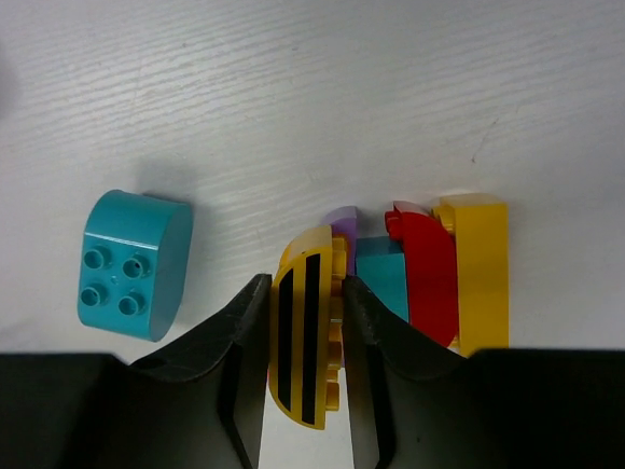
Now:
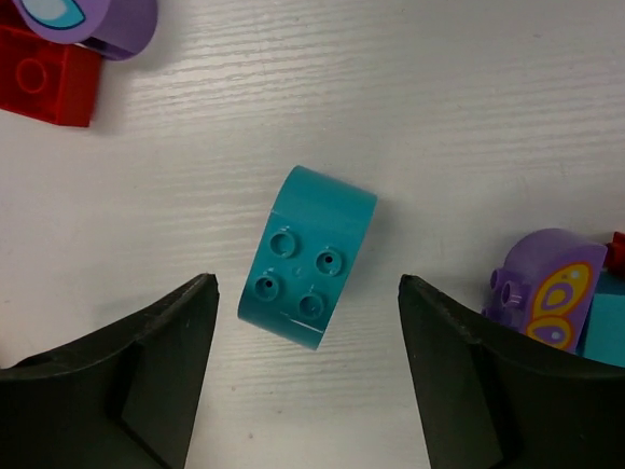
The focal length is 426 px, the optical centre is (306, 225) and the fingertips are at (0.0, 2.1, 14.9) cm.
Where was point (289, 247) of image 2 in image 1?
[101, 260]
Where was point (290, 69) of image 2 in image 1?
[103, 107]
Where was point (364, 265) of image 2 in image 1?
[199, 263]
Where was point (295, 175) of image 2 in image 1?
[105, 199]
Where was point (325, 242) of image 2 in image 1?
[130, 251]
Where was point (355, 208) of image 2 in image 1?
[154, 218]
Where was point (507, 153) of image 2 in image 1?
[293, 150]
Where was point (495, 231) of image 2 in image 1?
[299, 215]
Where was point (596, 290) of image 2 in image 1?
[357, 255]
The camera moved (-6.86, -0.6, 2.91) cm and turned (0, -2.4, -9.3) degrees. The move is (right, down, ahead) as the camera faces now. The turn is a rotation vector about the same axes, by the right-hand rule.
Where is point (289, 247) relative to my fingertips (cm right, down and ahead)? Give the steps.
Match in image 1: (101, 260)
Lens distortion: small
With the camera's turn undone = (101, 260) rotated by (0, 2.4, 9.3) degrees = (120, 228)
Disparity in x = 120 - 289 = -169 px
Pixels from centre = 120 - 306 = -186 px
Depth = (focal length * move right - pixels from centre * move ahead) / disparity = (426 * (-6.86) - (-186) * 2.91) / (-169) = (-2922.36 - (-541.26)) / (-169) = -2381.1 / (-169) = 14.1 cm
Right of the camera = (x - centre x) * depth / focal length = (289 - 306) * 14.1 / 426 = -0.6 cm
Down from the camera = (y - centre y) * depth / focal length = (247 - 225) * 14.1 / 426 = 0.7 cm
From the fingertips = (right, down, depth) - fingertips = (-0.6, 0.7, 14.1) - (0.0, 2.1, 14.9) = (-0.6, -1.4, -0.8) cm
Is that point where the fingertips would close? maybe
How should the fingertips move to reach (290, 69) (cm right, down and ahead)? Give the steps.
Match in image 1: (103, 107)
Lens distortion: small
With the camera's turn undone = (103, 107) rotated by (0, 2.4, 9.3) degrees = (146, 80)
Disparity in x = 146 - 290 = -144 px
Pixels from centre = 146 - 306 = -160 px
Depth = (focal length * move right - pixels from centre * move ahead) / disparity = (426 * (-6.86) - (-160) * 2.91) / (-144) = (-2922.36 - (-465.6)) / (-144) = -2456.76 / (-144) = 17.1 cm
Right of the camera = (x - centre x) * depth / focal length = (290 - 306) * 17.1 / 426 = -0.6 cm
Down from the camera = (y - centre y) * depth / focal length = (69 - 225) * 17.1 / 426 = -6.3 cm
From the fingertips = (right, down, depth) - fingertips = (-0.6, -6.3, 17.1) - (0.0, 2.1, 14.9) = (-0.6, -8.4, 2.2) cm
Is that point where the fingertips would close? no
